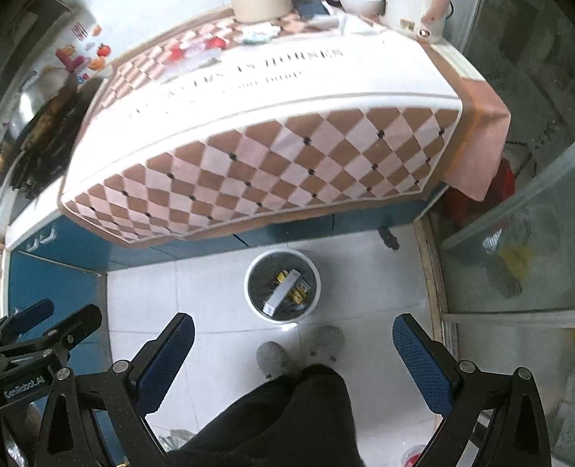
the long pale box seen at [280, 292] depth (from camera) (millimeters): 771
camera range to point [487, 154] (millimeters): 339
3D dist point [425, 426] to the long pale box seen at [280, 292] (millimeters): 972
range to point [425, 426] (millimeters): 696
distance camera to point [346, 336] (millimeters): 909
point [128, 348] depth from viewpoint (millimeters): 1027
